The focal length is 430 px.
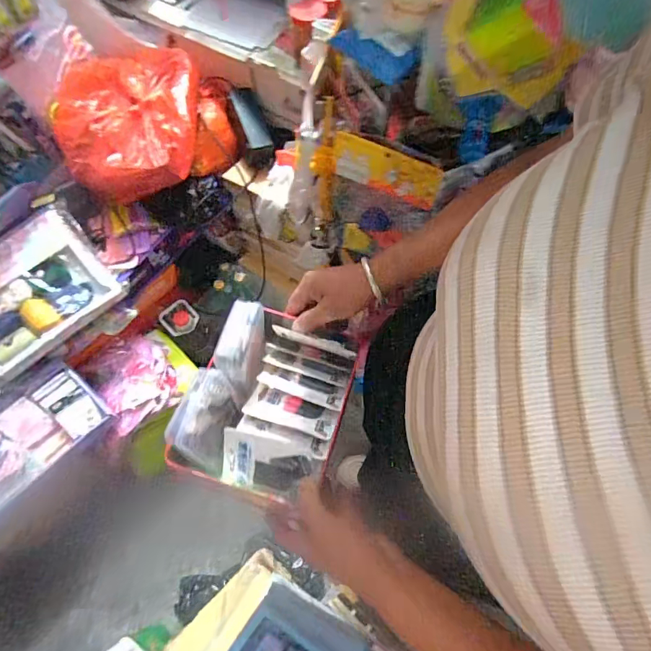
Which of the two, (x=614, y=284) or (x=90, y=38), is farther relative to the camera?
(x=90, y=38)

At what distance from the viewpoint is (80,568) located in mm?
1057

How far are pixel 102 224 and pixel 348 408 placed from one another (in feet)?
2.685

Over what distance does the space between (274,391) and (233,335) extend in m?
0.077

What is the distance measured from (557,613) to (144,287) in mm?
1094

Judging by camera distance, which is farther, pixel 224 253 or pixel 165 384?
pixel 224 253

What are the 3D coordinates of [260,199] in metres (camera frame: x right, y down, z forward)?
(-0.157, -0.303, 1.034)

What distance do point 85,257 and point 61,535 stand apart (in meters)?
0.672

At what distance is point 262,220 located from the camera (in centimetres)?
105.8

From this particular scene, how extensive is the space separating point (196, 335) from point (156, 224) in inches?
12.75

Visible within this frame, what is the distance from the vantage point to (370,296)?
461 mm

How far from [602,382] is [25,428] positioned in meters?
1.060

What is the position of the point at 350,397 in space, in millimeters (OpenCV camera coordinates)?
(27, 79, 469)

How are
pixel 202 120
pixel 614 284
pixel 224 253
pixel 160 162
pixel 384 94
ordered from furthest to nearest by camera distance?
pixel 224 253 > pixel 202 120 > pixel 160 162 > pixel 384 94 > pixel 614 284

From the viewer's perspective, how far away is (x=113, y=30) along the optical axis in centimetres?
95.8

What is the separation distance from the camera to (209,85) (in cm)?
100.5

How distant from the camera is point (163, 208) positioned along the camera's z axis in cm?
102.5

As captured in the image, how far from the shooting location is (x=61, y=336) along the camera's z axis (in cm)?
91.0

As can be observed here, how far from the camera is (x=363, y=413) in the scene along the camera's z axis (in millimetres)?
461

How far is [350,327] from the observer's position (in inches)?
18.62

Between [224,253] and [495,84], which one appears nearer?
[495,84]

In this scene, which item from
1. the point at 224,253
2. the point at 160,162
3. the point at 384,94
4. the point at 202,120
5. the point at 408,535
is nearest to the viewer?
the point at 408,535

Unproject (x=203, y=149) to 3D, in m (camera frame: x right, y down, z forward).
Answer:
(-0.280, -0.404, 0.989)
